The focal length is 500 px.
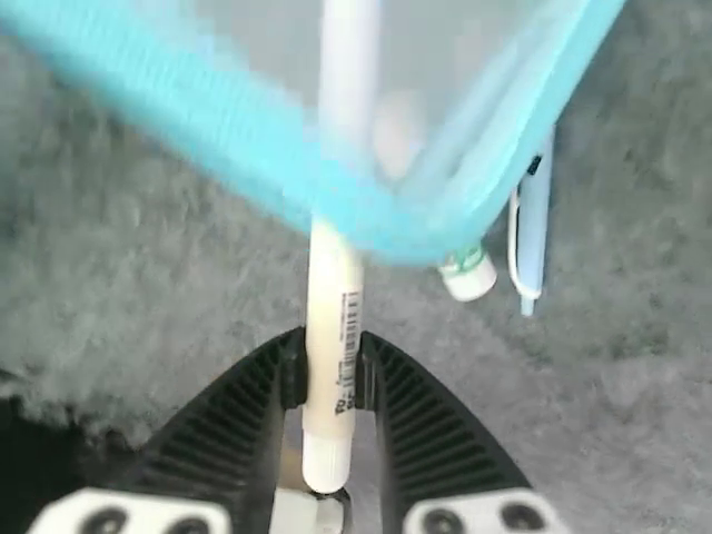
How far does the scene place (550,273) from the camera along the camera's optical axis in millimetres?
215

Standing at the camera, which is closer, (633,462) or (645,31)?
(645,31)

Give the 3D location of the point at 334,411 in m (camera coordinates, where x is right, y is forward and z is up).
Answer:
(-0.008, 0.129, -0.037)

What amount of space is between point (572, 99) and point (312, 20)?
0.096m

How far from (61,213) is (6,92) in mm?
49

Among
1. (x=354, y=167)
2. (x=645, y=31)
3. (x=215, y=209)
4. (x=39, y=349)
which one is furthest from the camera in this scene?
(x=39, y=349)

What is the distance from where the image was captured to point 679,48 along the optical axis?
17.5 centimetres

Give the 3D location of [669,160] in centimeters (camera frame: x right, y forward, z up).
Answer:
(11.6, 19.3, 4.1)

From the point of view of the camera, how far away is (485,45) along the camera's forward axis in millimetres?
174

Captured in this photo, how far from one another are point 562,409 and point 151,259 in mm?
205

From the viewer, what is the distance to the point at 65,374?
0.813 ft

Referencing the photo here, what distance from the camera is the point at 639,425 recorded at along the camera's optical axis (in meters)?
0.251

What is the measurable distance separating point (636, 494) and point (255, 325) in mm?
225

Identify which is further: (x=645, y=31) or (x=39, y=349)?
(x=39, y=349)

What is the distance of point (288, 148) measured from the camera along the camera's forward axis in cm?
10.6

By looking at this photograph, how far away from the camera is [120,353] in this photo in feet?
0.789

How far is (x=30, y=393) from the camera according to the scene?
0.254 m

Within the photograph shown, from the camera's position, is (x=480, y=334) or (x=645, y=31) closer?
(x=645, y=31)

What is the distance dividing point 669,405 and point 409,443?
0.208 meters

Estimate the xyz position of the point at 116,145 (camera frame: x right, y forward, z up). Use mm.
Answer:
(-97, 195, 47)

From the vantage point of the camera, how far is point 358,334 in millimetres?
126

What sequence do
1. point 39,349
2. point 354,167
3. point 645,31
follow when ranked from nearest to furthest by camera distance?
point 354,167 < point 645,31 < point 39,349

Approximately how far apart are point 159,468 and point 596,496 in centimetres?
26.5
